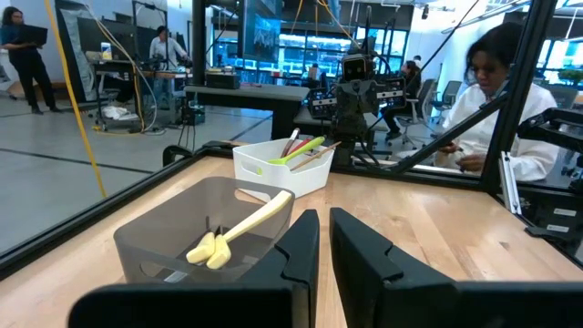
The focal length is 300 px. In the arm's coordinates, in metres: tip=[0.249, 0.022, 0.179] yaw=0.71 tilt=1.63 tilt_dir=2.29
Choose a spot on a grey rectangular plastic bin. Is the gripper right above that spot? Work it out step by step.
Grey rectangular plastic bin: at (157, 240)
Going straight down, the gripper lands: below the image
Error right in the image: about -0.157 m
Error up in the image: about 0.201 m
Image right, in the arm's axes = (cos(yaw), sin(yaw)) = (cos(0.71), sin(0.71)) = (0.758, 0.652)
Image up, in the arm's axes = (-sin(yaw), cos(yaw)) = (-0.652, 0.758)
Move = error right * image right + error up * image up = -0.157 * (0.758, 0.652) + 0.201 * (-0.652, 0.758) = (-0.250, 0.050) m
New position = tip + move = (0.249, 0.022) + (-0.250, 0.050) = (-0.001, 0.072) m
Distance to move = sqrt((-0.250)^2 + 0.050^2) = 0.255 m
Lined up (within 0.02 m)? 0.255 >= 0.02, so no
